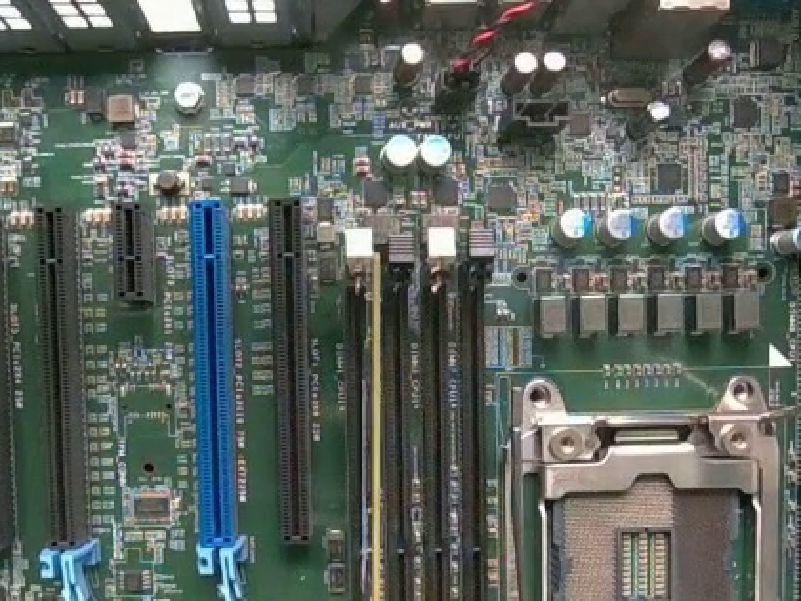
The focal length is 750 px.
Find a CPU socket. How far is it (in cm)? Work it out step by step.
Location: (649, 559)
Edge pixels: (507, 563), (778, 556)
Size in the image = √((778 - 507)² + (563 - 556)²) = 271 px
Actual size ≈ 7.7 cm
Depth = focal length · actual size / size in the image = 750 · 7.7 / 271 = 21.3 cm
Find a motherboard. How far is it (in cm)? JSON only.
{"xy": [143, 414], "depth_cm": 20.7}
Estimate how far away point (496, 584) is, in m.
0.208
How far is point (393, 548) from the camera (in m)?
0.206
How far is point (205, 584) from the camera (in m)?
0.209
